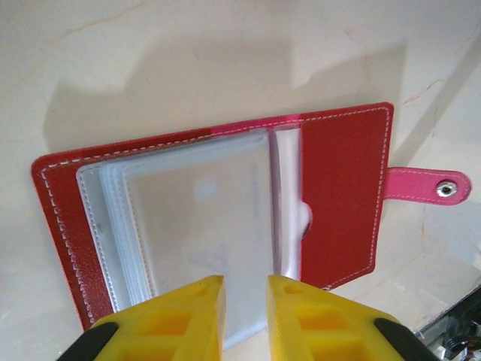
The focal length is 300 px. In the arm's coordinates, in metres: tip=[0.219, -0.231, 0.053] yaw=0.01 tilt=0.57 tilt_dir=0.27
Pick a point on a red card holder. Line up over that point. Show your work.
Red card holder: at (344, 142)
Where the gripper would land: (208, 251)
Offset right in the image: about 0.075 m
Offset up in the image: about 0.034 m
Image right, in the arm's axes = (cos(yaw), sin(yaw)) = (cos(0.01), sin(0.01)) = (1.000, 0.010)
Image up, in the arm's axes = (-sin(yaw), cos(yaw)) = (-0.010, 1.000)
Move = offset right * image right + offset up * image up = 0.075 * (1.000, 0.010) + 0.034 * (-0.010, 1.000) = (0.075, 0.035) m
Target = tip + move = (0.219, -0.231) + (0.075, 0.035) = (0.294, -0.196) m
Distance to move = sqrt(0.075^2 + 0.035^2) = 0.083 m
Lined up already (within 0.02 m)? 0.083 >= 0.02, so no
